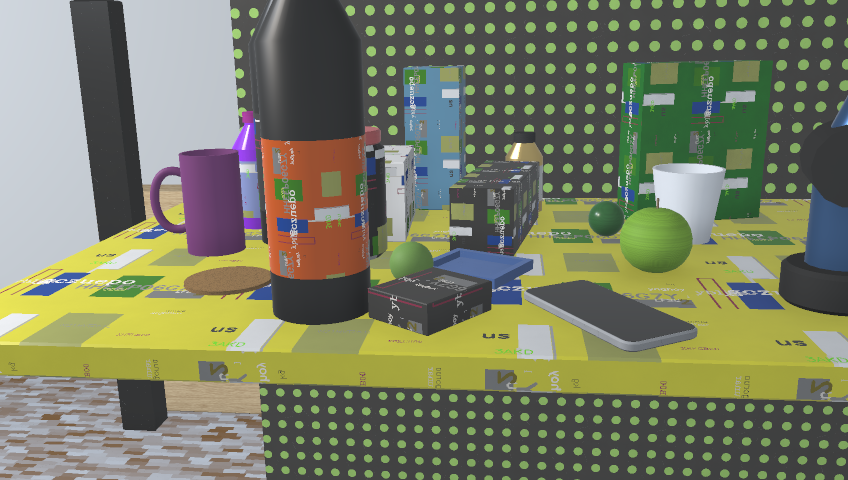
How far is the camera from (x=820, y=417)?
4.830 feet

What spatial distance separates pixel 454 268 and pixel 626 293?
0.177 m

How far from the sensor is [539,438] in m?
1.548

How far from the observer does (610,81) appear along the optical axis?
1.364 metres

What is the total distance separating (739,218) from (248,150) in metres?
0.643

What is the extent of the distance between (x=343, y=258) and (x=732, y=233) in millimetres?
527

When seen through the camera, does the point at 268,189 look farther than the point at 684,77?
No

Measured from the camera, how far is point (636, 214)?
2.514 feet

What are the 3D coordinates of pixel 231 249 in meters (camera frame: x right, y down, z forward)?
(-0.220, 0.011, 0.876)

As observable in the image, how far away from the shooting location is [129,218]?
87.33 inches

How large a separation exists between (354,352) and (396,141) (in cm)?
88.6

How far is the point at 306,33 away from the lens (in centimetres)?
59.2

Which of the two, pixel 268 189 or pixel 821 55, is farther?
pixel 821 55

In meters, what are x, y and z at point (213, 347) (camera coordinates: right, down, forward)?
(-0.165, 0.085, 0.603)

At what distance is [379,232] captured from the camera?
2.750 feet

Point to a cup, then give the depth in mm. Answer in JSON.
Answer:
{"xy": [690, 194], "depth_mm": 858}

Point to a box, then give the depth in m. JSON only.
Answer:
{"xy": [695, 128], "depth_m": 0.963}

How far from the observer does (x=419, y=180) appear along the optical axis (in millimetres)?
1087

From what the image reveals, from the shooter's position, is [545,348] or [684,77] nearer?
[545,348]
